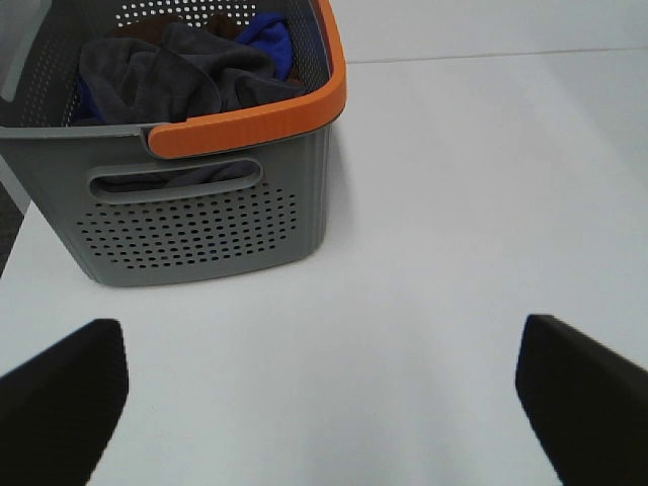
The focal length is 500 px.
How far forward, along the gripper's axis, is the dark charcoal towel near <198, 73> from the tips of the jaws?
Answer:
40.6 cm
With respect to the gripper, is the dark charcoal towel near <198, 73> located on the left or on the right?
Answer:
left
